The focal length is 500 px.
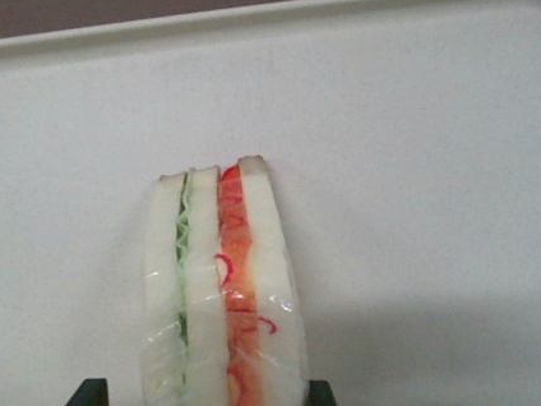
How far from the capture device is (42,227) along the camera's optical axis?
215 millimetres

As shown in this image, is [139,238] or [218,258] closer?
[218,258]

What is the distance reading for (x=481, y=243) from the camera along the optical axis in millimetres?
222

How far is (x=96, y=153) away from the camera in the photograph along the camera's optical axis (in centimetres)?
21.8

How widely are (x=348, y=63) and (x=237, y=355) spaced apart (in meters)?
0.143

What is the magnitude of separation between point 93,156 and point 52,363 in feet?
0.309

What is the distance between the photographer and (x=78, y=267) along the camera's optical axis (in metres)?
0.215

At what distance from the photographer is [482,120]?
226 mm

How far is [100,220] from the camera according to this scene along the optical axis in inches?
8.52

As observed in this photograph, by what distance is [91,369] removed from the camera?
0.695 feet

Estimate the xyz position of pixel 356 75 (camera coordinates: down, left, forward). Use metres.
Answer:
(-0.056, -0.038, 0.225)

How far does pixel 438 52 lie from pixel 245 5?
0.088 m

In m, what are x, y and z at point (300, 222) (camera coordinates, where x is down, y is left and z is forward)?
(0.009, -0.013, 0.220)

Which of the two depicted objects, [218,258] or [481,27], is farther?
[481,27]

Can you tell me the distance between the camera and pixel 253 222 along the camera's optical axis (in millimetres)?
168

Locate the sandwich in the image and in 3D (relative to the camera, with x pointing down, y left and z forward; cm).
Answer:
(217, 310), at (3.2, 1.6, 14.5)

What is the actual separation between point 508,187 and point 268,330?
0.140 metres
